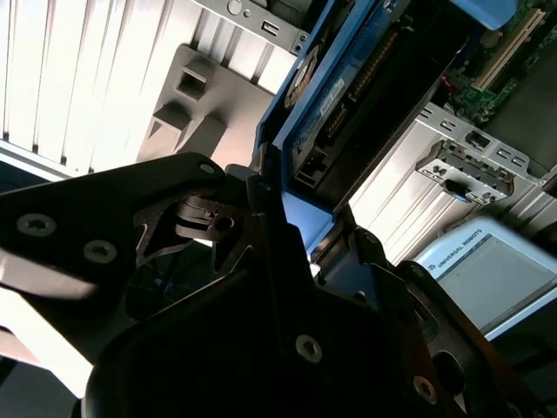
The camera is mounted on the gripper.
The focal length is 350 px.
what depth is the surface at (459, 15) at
105 mm.
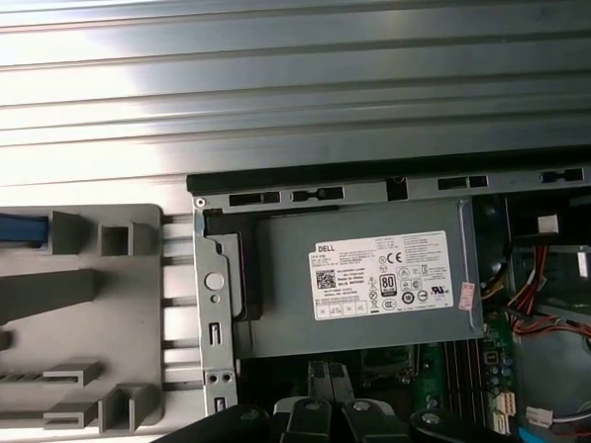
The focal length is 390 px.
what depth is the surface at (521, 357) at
365 mm.
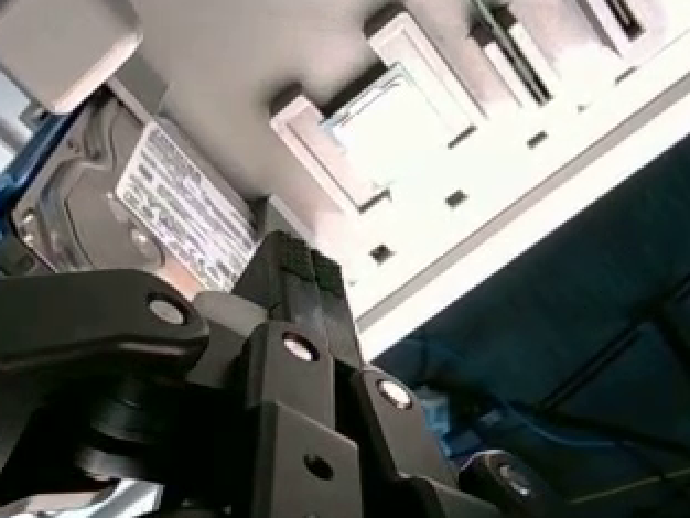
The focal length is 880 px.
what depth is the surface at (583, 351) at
1371 mm.
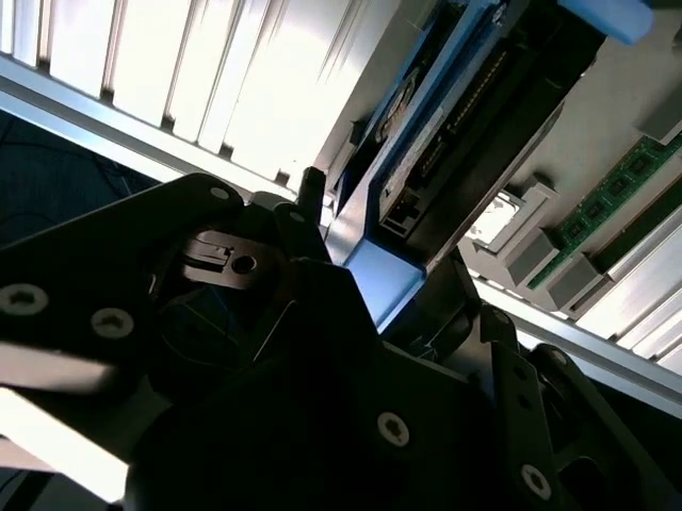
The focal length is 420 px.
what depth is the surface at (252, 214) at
112 mm.
